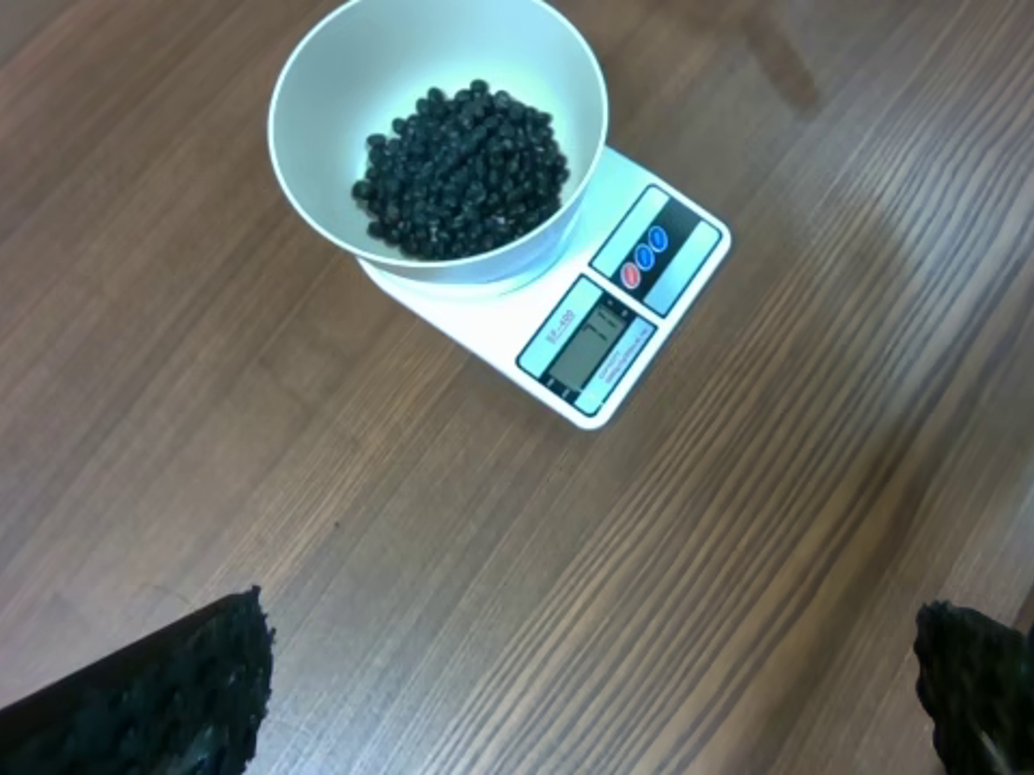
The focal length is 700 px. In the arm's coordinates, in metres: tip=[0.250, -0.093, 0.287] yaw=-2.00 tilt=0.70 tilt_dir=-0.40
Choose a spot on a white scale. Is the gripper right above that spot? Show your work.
White scale: pixel (567, 326)
Spot straight below the gripper: (616, 584)
Offset right in the picture ~ -0.030 m
Offset up in the picture ~ 0.144 m
Picture right, in the arm's axes = (cos(yaw), sin(yaw)) = (cos(-2.00), sin(-2.00)) = (-0.416, -0.909)
Picture up, in the arm's axes = (-sin(yaw), cos(yaw)) = (0.909, -0.416)
Move = offset right * picture right + offset up * picture up = -0.030 * (-0.416, -0.909) + 0.144 * (0.909, -0.416) = (0.143, -0.033) m
Target = tip + move = (0.250, -0.093) + (0.143, -0.033) = (0.393, -0.126) m
Length of the move = sqrt(0.143**2 + (-0.033)**2) = 0.147 m
Lined up (within 0.02 m)? 0.147 >= 0.02, so no
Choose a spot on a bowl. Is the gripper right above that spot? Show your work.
Bowl: pixel (388, 46)
Spot straight below the gripper: (616, 584)
Offset right in the picture ~ -0.128 m
Offset up in the picture ~ 0.286 m
Picture right, in the arm's axes = (cos(yaw), sin(yaw)) = (cos(-2.00), sin(-2.00)) = (-0.416, -0.909)
Picture up, in the arm's axes = (-sin(yaw), cos(yaw)) = (0.909, -0.416)
Move = offset right * picture right + offset up * picture up = -0.128 * (-0.416, -0.909) + 0.286 * (0.909, -0.416) = (0.313, -0.003) m
Target = tip + move = (0.250, -0.093) + (0.313, -0.003) = (0.563, -0.096) m
Length of the move = sqrt(0.313**2 + (-0.003)**2) = 0.313 m
Lined up (within 0.02 m)? 0.313 >= 0.02, so no
